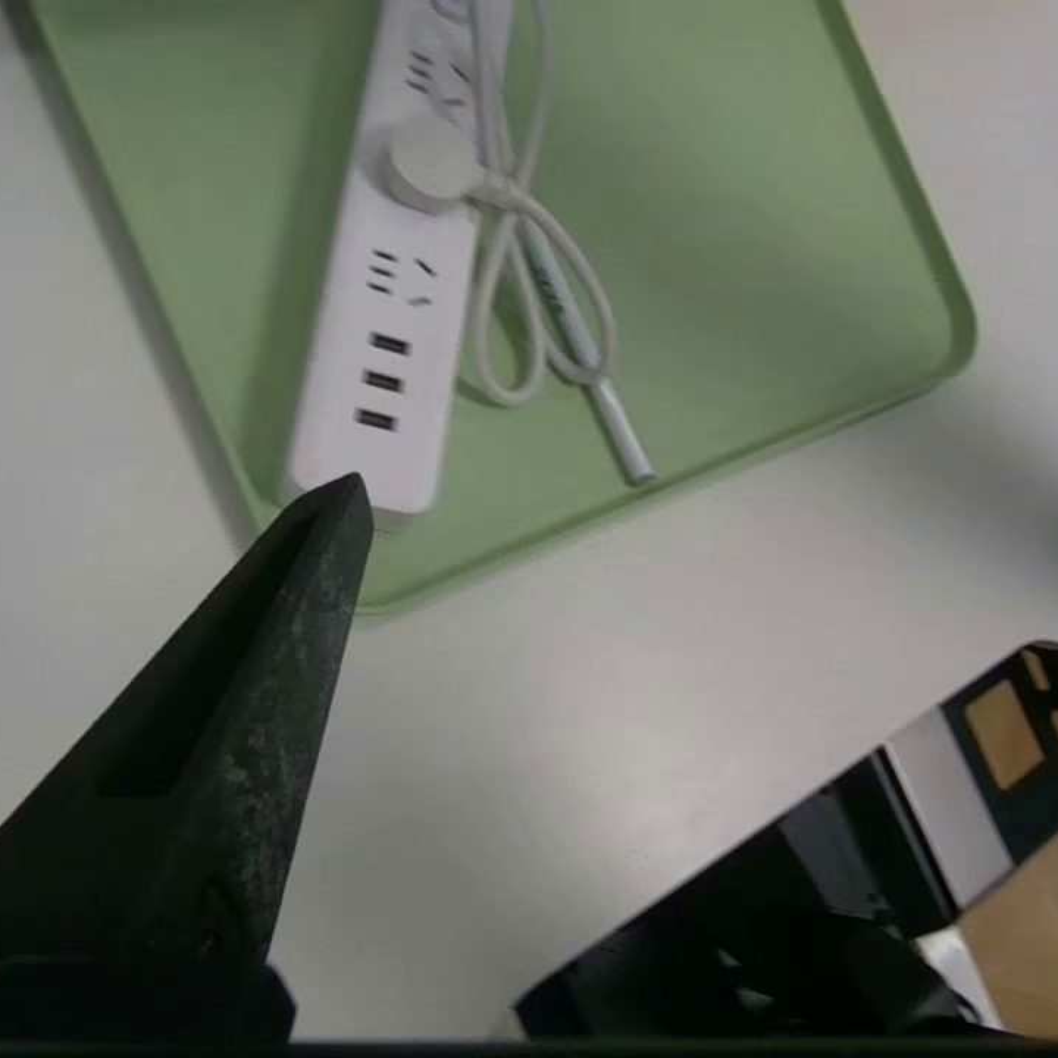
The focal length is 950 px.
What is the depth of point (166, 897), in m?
0.068
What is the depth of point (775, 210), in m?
0.463
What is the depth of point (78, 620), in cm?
29.2
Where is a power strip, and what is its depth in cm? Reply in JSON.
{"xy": [390, 325], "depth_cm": 32.5}
